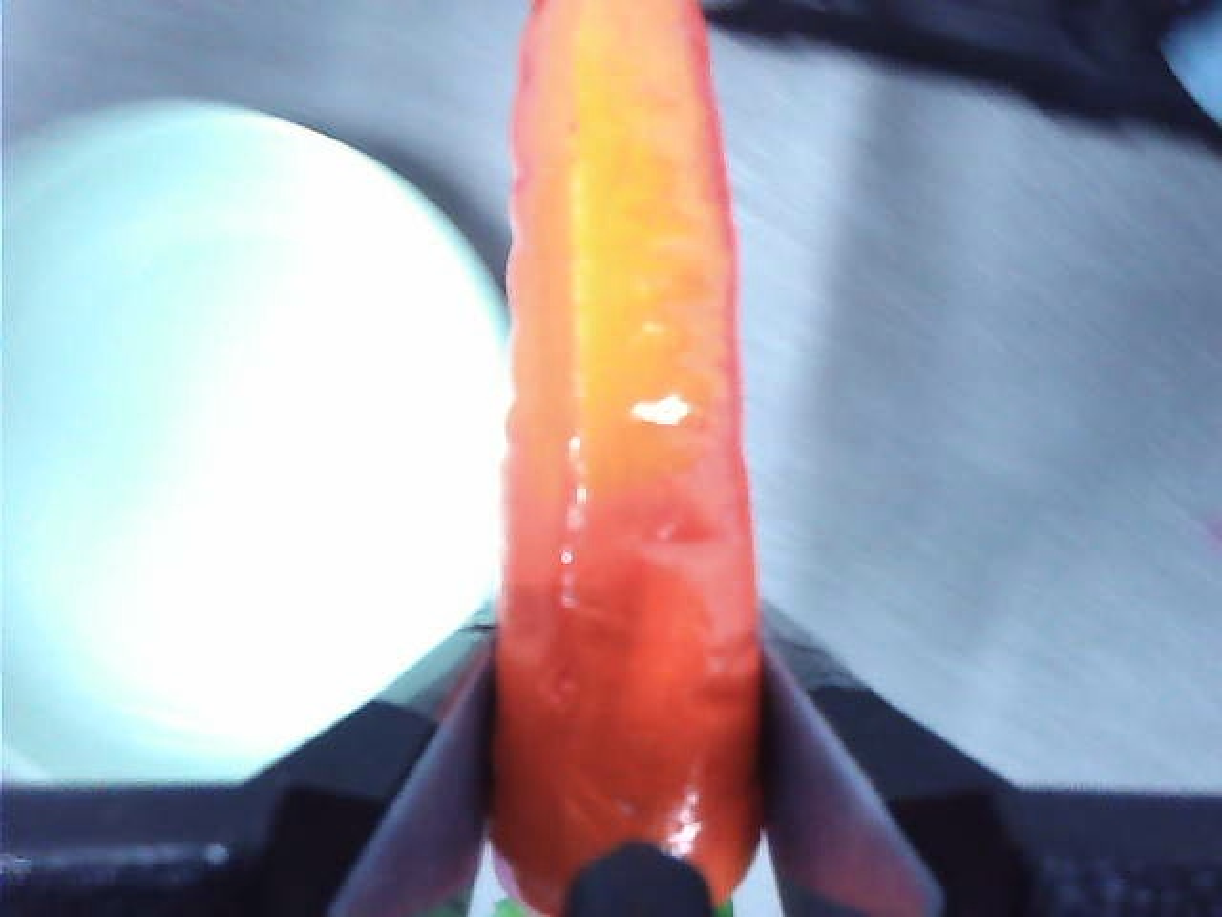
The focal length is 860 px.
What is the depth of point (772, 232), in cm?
25.3
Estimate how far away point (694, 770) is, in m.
0.097
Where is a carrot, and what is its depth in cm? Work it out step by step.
Location: (629, 497)
Edges: (508, 458), (743, 458)
Size in pixels = 743 − 508 = 235 px
True size ≈ 2.9 cm
Distance = focal length × true size / size in pixels = 860 × 2.9 / 235 = 10.6 cm
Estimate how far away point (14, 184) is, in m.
0.283
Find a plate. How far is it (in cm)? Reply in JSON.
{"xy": [231, 440], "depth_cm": 26.4}
